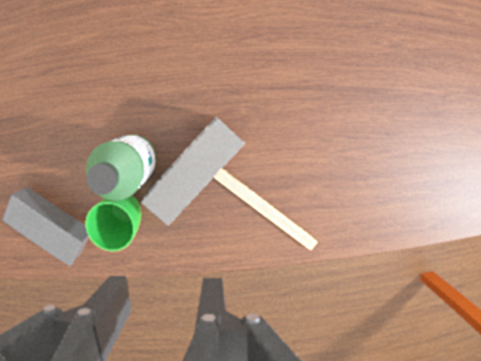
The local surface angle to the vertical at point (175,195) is 90°.
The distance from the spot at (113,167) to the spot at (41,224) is 18.4 cm.
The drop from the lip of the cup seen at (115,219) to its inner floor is 8.1 cm.
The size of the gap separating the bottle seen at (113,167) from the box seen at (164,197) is 1.3 cm.
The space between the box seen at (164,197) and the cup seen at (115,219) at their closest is 1.6 cm.
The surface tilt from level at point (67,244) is 1°.
